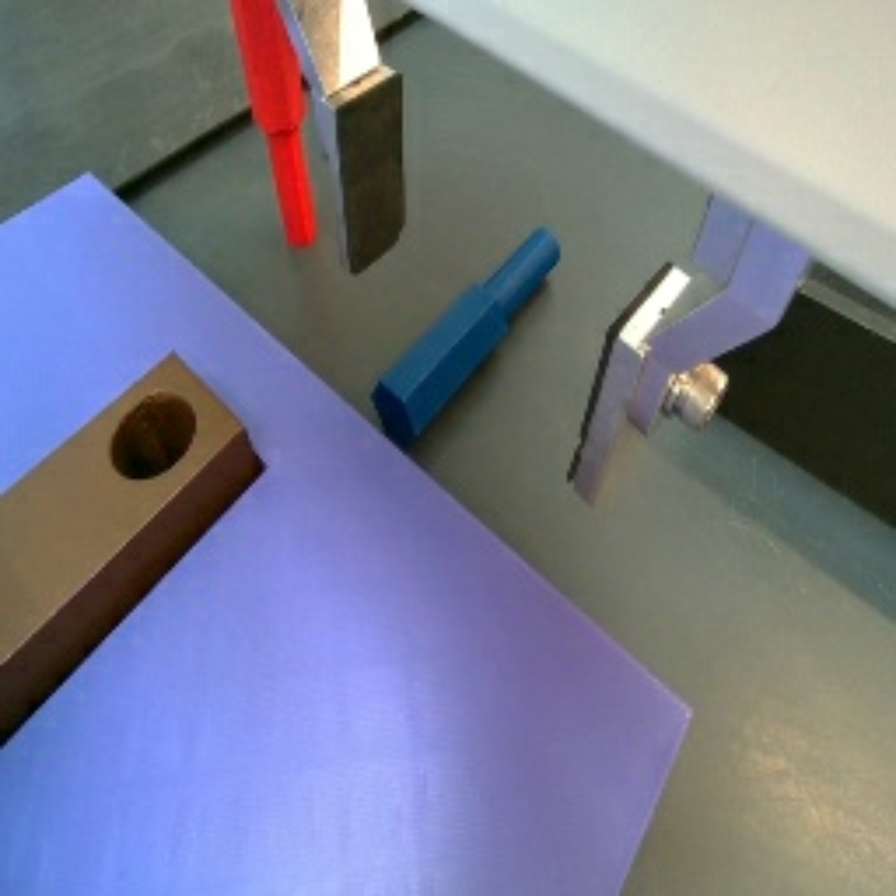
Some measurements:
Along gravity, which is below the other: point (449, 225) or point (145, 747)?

Point (449, 225)

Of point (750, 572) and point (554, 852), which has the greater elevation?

Point (554, 852)

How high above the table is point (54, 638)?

~6.0 cm

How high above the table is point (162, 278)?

~5.4 cm

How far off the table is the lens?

~15.9 cm

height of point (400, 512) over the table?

~5.3 cm

